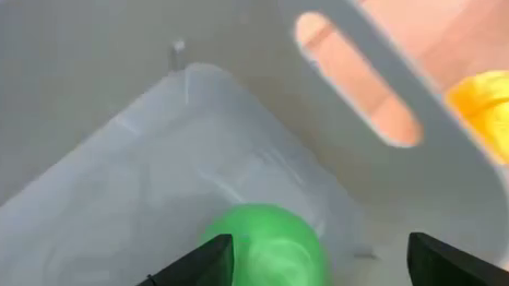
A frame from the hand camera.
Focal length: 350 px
(1) Must the end effector translate rightward to align with the round green fruit at pixel (x=267, y=270)?
Options: No | Yes
Solution: No
(2) How far ahead of the fingertips is the round green fruit at pixel (x=267, y=270), measured along the gripper's pointing direction?
Solution: 10 mm
(3) How much up-down offset separates the round green fruit at pixel (x=267, y=270) from the TCP's approach line in the tool frame?
Solution: down 15 mm
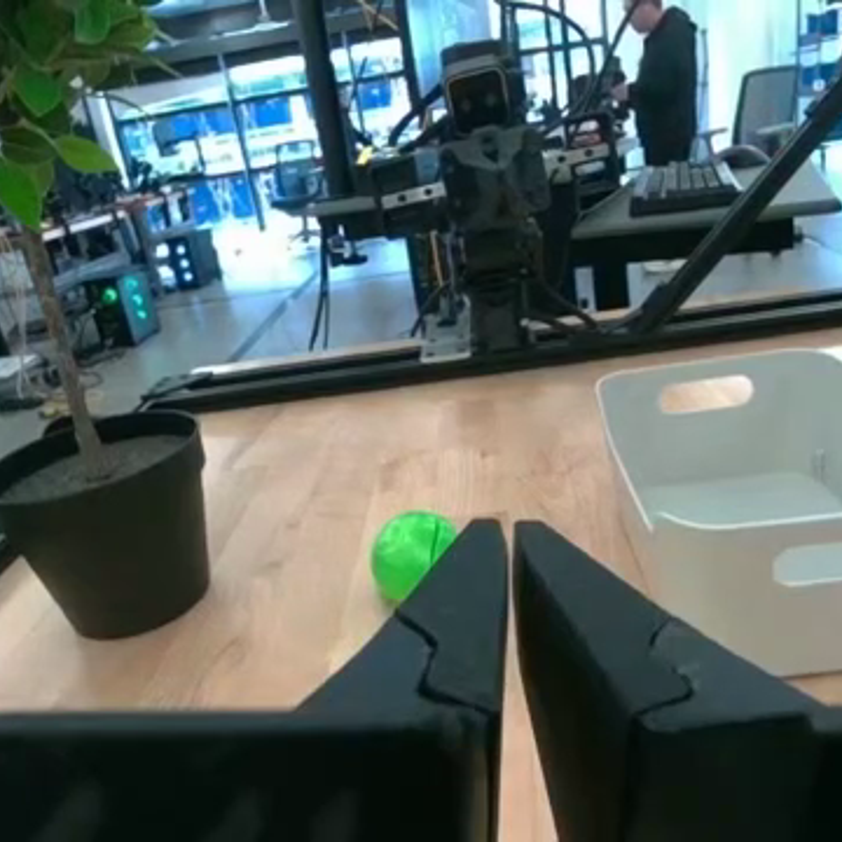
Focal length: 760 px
(4) Must the end effector translate rightward to align with the tupperware at pixel (x=801, y=497)?
Options: Yes | No
Solution: Yes
(5) How far ahead of the fingertips is the tupperware at pixel (x=801, y=497), measured along the gripper's pointing direction?
Options: 517 mm | 306 mm
Solution: 306 mm
